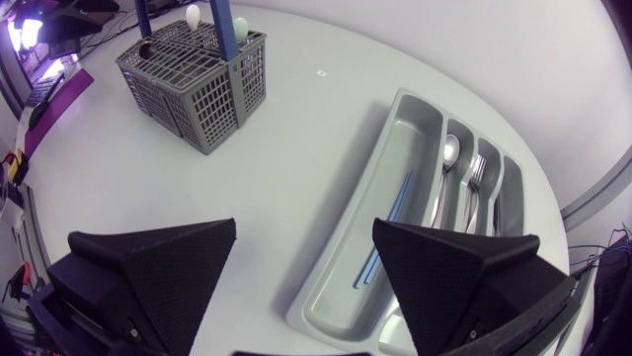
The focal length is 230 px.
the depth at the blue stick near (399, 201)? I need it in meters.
0.275 m
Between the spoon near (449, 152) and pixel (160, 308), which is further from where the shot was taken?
The spoon near (449, 152)
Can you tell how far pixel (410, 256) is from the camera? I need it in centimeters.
6.9 cm
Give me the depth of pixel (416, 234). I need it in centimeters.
6.6 cm
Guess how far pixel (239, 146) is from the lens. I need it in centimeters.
30.5 cm
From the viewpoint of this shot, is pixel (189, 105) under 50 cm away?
Yes
